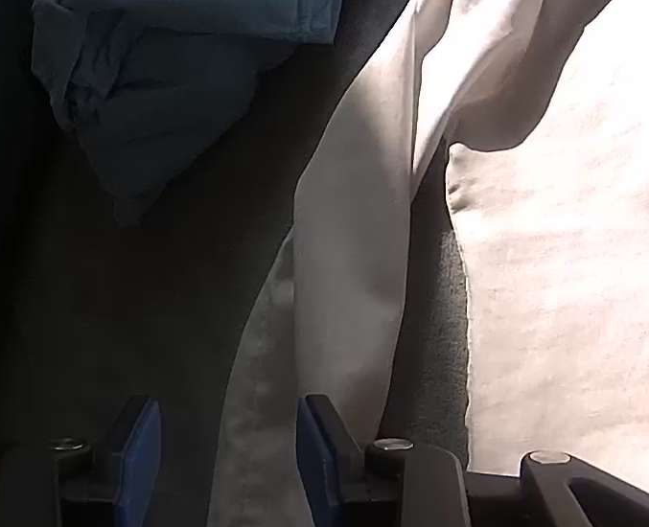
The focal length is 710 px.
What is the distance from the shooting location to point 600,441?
236 millimetres

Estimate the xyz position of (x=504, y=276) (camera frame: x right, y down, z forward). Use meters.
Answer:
(0.071, 0.005, 0.277)

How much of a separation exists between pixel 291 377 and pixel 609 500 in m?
0.264

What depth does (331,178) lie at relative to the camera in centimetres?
33.6

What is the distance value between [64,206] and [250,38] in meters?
0.256

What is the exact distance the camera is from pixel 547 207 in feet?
0.895

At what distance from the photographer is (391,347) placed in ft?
1.010

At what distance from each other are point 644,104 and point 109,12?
0.327 meters

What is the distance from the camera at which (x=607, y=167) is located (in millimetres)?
260

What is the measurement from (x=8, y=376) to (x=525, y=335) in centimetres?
45.9

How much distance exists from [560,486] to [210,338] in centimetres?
32.2

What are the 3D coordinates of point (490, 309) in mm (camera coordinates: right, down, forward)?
(65, 18, 277)

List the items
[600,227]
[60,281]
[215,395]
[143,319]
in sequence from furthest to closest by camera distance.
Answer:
[60,281], [143,319], [215,395], [600,227]

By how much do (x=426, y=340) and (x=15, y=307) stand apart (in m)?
0.427

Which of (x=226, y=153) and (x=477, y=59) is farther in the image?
(x=226, y=153)

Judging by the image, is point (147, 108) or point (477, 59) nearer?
point (477, 59)

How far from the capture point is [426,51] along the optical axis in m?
0.328

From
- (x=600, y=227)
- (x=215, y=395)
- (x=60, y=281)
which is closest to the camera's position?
(x=600, y=227)

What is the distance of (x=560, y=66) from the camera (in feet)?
0.926

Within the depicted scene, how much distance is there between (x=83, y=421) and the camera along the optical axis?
0.460 m

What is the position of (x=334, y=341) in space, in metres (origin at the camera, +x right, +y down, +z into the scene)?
(0.005, 0.035, 0.319)

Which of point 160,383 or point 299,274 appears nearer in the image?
point 299,274

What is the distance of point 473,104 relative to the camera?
0.979 feet
